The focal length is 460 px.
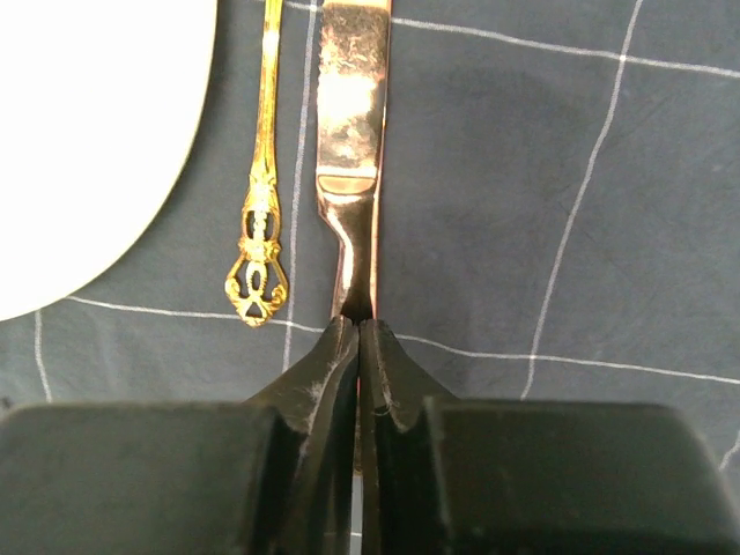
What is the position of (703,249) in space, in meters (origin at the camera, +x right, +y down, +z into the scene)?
(0.109, -0.008, 0.146)

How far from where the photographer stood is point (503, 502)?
0.029 metres

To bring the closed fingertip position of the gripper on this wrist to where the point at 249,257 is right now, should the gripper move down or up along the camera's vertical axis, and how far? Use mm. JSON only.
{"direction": "up", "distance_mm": 24}

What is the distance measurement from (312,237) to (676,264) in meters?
0.119

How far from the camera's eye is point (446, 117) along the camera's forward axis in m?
0.132

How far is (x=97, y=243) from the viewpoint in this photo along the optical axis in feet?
0.449

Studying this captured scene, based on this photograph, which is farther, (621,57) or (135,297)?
(135,297)

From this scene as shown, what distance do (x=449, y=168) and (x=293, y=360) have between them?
8.3 cm

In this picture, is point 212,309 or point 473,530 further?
point 212,309

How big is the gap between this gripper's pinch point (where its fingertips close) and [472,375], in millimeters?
45

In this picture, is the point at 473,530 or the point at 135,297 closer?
the point at 473,530

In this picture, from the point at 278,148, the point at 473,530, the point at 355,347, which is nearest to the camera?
the point at 473,530

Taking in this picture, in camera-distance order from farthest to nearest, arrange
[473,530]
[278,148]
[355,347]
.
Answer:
[278,148]
[355,347]
[473,530]

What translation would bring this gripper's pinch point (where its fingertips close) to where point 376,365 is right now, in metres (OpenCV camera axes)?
(0.005, 0.001, -0.050)

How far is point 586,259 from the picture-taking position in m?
0.147

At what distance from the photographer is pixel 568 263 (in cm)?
14.7

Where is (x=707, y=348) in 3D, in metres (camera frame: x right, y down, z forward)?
(0.119, 0.026, 0.158)

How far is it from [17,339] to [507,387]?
0.174m

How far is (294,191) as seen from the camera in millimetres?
140

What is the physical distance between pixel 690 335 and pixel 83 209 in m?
0.203

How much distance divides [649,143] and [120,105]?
15.4 cm

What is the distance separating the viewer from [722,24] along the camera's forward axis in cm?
12.4

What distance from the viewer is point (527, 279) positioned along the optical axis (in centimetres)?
14.9

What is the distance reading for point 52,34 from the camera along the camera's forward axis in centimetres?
12.0

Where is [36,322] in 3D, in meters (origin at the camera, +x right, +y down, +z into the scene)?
(-0.114, 0.016, 0.155)

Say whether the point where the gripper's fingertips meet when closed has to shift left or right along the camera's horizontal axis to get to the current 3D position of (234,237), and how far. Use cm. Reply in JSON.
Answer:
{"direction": "left", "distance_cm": 4.0}
